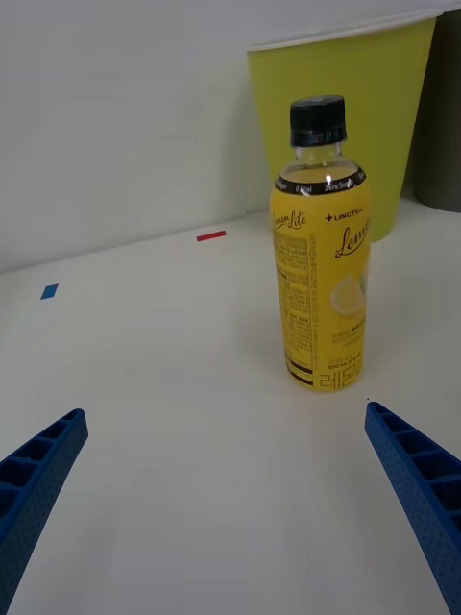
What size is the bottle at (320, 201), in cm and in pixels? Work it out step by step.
Actual size: about 20.6 cm
Edges: (320, 97), (320, 390)
Apparent size = 390 - 97 = 293 px
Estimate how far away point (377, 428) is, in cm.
12.5
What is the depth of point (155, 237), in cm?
61.9
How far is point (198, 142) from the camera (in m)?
0.54
